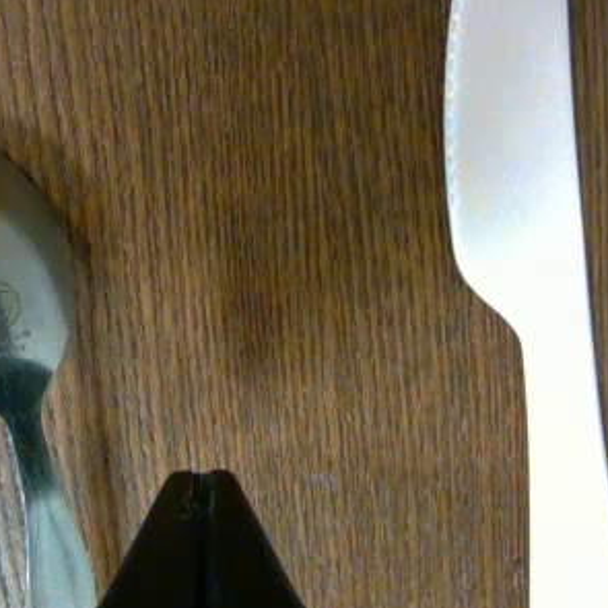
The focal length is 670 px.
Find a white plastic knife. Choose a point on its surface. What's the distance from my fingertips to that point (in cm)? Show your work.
Where the fingertips would meet: pixel (201, 506), depth ≈ 9.5 cm
White plastic knife: pixel (510, 137), depth ≈ 11.0 cm
Forward = object depth - fingertip depth = 11.0 - 9.5 = 1.5 cm
Right of the fingertips ≈ 5.1 cm
Down from the fingertips ≈ -5.6 cm
Total distance = sqrt(forward^2 + right^2 + down^2) = sqrt(1.5^2 + 5.1^2 + (-5.6)^2) = 7.7 cm
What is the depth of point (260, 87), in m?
0.10
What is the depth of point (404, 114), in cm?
10.9
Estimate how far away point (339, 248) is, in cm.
11.2
